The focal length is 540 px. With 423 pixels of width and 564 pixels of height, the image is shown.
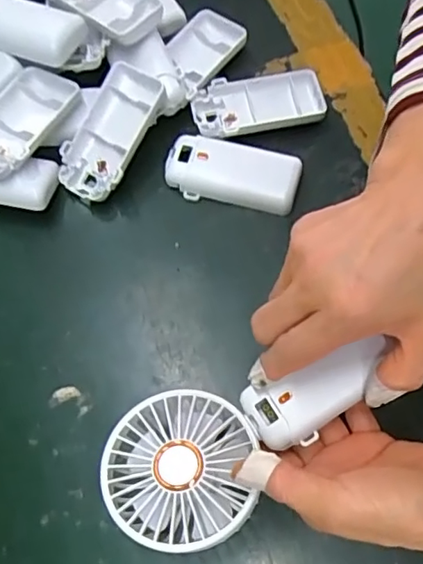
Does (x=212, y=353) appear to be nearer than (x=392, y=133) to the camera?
No

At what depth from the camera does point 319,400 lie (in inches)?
11.19

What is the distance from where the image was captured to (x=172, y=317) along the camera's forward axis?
37.4cm

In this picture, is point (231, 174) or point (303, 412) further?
point (231, 174)

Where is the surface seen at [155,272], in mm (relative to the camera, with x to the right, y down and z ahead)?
(-38, -3, 392)

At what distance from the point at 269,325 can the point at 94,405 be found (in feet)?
0.464

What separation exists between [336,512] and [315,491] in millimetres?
13

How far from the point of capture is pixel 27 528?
313 millimetres

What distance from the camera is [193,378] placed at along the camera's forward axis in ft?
1.144

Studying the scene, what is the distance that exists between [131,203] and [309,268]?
204 mm

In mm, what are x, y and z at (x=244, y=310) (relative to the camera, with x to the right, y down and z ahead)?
(23, 22, 369)

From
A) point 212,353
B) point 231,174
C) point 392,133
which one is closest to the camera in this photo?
point 392,133

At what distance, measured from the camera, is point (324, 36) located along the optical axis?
47.9cm

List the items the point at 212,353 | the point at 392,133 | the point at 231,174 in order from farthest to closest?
the point at 231,174
the point at 212,353
the point at 392,133

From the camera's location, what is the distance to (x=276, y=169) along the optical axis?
410 millimetres

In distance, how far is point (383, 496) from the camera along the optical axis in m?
0.224

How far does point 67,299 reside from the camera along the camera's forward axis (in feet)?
1.262

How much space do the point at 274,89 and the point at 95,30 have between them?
137 millimetres

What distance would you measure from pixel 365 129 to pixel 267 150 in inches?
2.99

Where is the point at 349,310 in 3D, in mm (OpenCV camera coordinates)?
(61, 14, 235)

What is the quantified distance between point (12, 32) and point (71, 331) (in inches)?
8.76

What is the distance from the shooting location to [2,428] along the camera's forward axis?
34.5 centimetres
